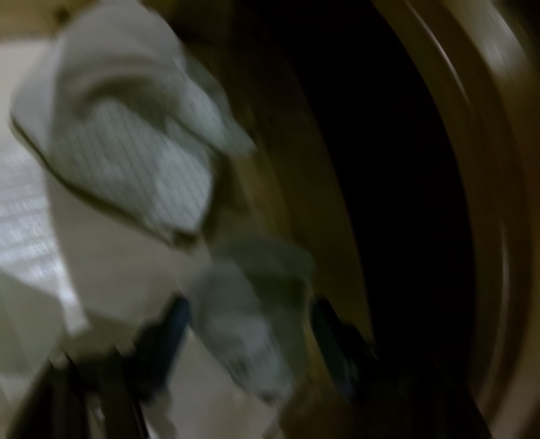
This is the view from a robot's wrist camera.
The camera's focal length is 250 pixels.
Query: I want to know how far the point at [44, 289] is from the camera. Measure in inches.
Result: 2.3 in from the camera.
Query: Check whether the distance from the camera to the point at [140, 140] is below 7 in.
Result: Yes
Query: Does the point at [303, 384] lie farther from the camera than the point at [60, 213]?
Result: Yes
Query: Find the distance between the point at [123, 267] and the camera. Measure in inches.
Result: The point at [123, 267] sits about 3.5 in away.
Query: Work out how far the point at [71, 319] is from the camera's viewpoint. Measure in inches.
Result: I'd estimate 2.5 in.
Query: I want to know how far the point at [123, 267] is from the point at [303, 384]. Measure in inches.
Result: Looks like 6.9 in.
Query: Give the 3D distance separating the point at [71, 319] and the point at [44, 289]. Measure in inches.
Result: roughly 0.6 in
